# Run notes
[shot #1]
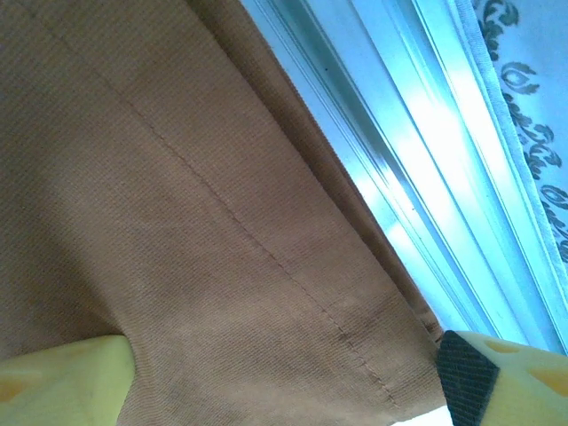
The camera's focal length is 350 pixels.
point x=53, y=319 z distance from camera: 8.9 centimetres.
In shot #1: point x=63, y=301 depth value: 8.8 centimetres.
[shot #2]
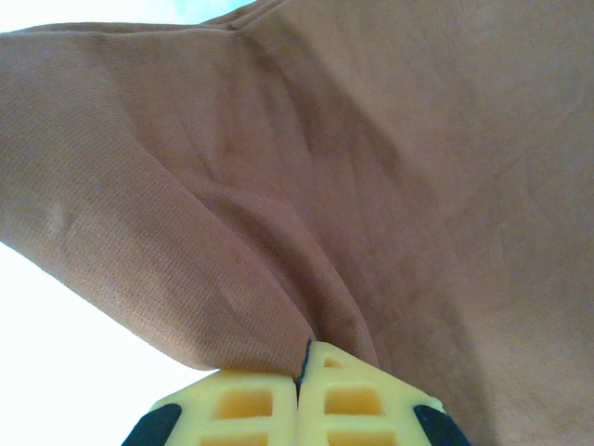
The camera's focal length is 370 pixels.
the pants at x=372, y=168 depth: 14.4 centimetres.
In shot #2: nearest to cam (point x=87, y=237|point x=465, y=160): Point x=87, y=237.
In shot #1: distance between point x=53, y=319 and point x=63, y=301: 0.6 centimetres.
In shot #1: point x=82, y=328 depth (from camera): 9.1 centimetres.
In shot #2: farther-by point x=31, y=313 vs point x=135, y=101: 7.7 centimetres.
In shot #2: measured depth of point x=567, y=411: 13.1 centimetres.
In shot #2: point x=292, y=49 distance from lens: 14.4 centimetres.
